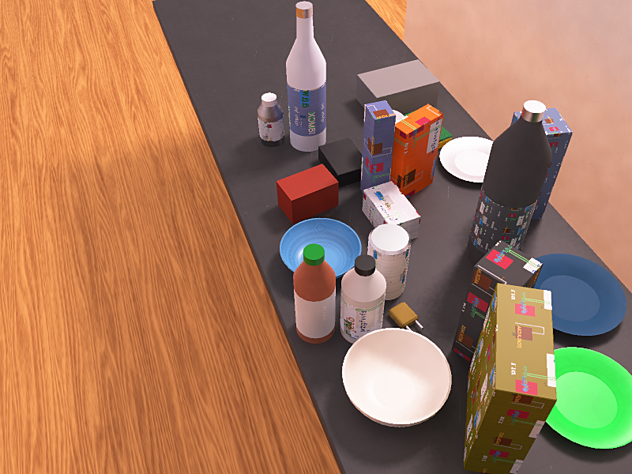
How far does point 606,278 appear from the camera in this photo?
103.6 cm

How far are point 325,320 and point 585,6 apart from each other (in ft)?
2.99

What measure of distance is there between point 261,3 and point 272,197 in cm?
79.3

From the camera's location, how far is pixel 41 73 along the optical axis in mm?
2658

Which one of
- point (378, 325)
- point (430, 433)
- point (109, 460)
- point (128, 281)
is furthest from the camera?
point (128, 281)

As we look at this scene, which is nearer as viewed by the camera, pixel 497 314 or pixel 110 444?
pixel 497 314

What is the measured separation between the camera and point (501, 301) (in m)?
0.76

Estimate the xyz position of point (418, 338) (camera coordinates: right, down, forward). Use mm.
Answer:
(153, 152, 927)

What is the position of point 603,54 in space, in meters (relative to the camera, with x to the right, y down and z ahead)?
(0.603, -0.383, 1.305)

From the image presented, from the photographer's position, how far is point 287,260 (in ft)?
3.50

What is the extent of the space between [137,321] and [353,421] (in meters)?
1.05

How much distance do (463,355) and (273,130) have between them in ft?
1.98

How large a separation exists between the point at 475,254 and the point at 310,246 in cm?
34.2

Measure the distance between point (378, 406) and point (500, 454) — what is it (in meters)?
0.18

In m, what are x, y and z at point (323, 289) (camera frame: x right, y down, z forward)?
(0.011, 0.075, 0.882)

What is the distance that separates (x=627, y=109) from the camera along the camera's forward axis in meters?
1.28

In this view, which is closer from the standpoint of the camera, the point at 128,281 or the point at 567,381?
the point at 567,381

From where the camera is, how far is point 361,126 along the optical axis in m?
1.35

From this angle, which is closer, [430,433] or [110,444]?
[430,433]

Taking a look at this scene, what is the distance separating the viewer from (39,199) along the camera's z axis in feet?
6.96

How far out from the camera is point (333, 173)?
3.981 feet

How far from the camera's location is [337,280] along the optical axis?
1061mm

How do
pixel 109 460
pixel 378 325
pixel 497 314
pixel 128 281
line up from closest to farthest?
1. pixel 497 314
2. pixel 378 325
3. pixel 109 460
4. pixel 128 281
